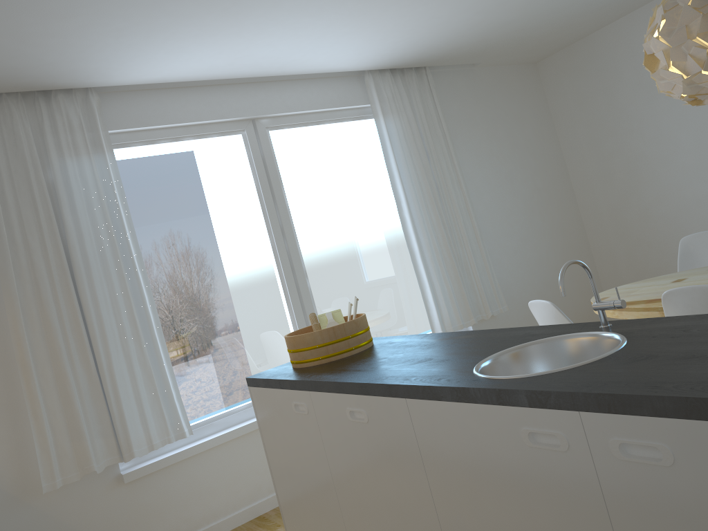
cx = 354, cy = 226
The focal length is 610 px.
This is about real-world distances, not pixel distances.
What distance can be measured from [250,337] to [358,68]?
6.93 ft

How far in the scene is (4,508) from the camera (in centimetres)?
304

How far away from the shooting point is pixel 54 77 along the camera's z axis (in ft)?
10.8

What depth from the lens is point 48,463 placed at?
3.10 metres

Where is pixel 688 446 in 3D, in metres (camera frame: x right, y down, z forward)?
(0.58, 0.38, 1.07)

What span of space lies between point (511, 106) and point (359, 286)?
2350 millimetres

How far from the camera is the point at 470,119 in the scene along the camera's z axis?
5.28m

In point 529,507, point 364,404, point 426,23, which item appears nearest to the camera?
point 529,507

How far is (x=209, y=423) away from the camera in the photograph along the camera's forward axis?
3.72 meters

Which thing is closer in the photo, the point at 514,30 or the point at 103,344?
the point at 103,344

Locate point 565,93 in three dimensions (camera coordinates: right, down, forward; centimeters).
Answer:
(197, -124, 570)

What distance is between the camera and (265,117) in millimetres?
4303

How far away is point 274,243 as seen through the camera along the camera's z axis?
4.17 m

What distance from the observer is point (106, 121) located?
366 cm

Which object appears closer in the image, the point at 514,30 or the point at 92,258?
the point at 92,258

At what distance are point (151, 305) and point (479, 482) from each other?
2528 millimetres

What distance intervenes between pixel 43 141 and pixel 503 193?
3589 millimetres

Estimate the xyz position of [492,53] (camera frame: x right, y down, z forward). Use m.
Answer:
(1.17, -1.46, 5.15)

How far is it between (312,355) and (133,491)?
1598mm

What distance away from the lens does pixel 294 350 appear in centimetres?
261

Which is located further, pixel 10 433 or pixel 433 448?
pixel 10 433

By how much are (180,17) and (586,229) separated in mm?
4272

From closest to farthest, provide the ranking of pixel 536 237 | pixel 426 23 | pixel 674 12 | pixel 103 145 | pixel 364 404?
pixel 364 404, pixel 674 12, pixel 103 145, pixel 426 23, pixel 536 237
